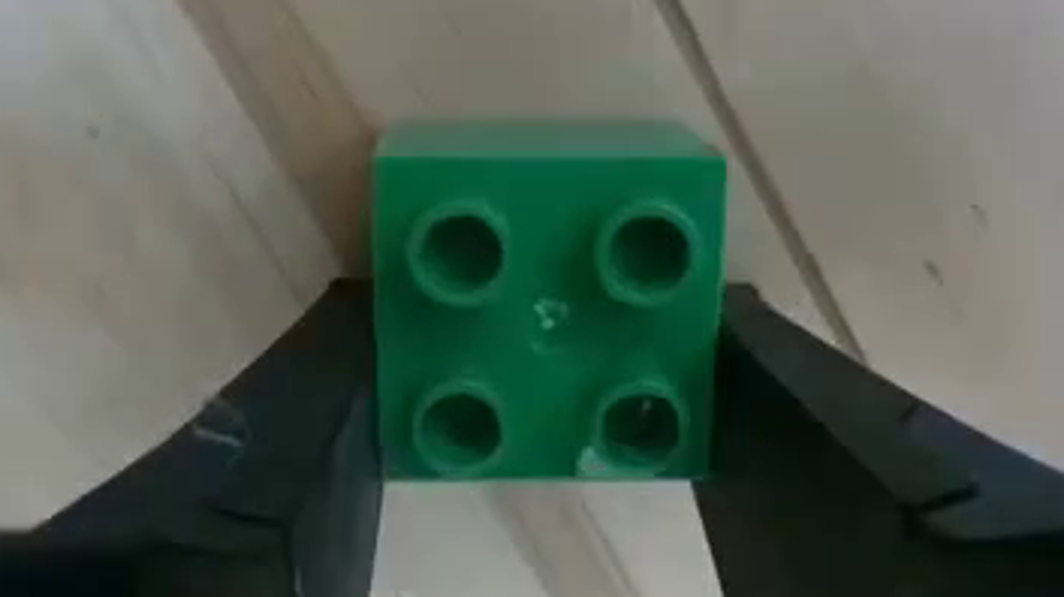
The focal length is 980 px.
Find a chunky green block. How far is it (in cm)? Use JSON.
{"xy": [553, 215], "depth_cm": 8.9}
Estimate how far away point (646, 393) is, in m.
0.09
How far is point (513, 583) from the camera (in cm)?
11.9
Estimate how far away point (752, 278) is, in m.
0.11
